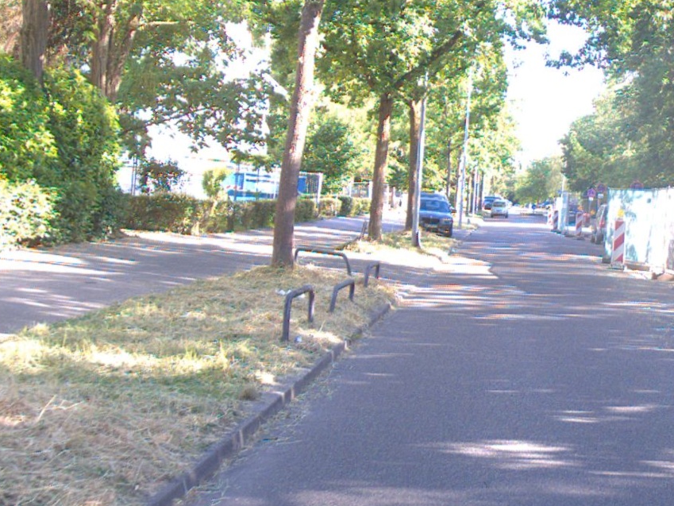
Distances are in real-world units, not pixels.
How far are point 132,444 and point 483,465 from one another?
6.76 feet

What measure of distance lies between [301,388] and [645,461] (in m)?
3.27

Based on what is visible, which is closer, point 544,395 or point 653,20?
point 544,395

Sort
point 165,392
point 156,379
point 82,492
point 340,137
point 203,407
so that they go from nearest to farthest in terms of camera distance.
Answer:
1. point 82,492
2. point 203,407
3. point 165,392
4. point 156,379
5. point 340,137

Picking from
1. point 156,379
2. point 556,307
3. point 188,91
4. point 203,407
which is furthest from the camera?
point 188,91

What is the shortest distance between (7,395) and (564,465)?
3213 mm

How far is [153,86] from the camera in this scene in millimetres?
36929

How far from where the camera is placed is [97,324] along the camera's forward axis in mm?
12242

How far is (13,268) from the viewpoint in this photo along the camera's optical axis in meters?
18.7

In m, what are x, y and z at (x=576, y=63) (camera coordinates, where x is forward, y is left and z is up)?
(35.49, -6.72, 5.07)

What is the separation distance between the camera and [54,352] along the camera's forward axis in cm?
1021

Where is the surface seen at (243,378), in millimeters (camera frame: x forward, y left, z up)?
(9783, 692, -894)

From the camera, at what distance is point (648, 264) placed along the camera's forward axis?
1251 inches

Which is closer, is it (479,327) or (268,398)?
(268,398)

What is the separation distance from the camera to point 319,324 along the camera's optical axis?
13299 millimetres

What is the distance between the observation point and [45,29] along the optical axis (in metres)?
24.2

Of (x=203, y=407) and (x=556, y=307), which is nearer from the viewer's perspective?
(x=203, y=407)

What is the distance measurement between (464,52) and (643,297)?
682 inches

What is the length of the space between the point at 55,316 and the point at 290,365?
3973mm

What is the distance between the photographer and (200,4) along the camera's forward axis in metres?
29.7

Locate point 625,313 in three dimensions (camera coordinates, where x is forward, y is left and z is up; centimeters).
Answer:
(1820, -416, -83)

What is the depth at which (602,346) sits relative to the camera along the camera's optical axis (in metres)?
13.7

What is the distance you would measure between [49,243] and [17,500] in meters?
17.9
